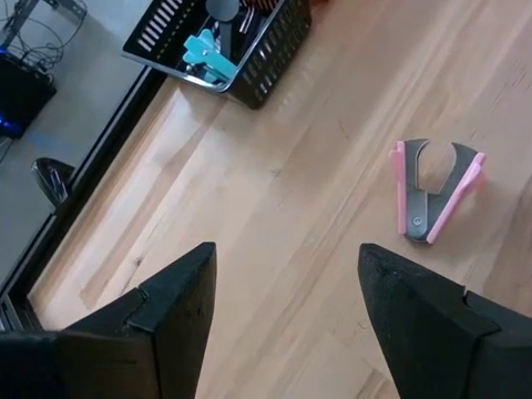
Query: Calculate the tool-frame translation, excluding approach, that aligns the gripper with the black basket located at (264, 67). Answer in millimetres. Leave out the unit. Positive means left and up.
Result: 4, 60
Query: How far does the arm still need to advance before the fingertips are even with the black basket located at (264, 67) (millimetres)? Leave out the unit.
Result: 192
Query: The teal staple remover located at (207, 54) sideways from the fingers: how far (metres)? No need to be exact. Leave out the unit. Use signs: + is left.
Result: 0.05
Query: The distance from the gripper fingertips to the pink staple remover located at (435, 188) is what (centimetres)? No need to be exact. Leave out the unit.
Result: 14
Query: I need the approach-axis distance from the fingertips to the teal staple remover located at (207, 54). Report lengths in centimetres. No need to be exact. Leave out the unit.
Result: 22
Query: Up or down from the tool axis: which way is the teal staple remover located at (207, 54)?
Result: up
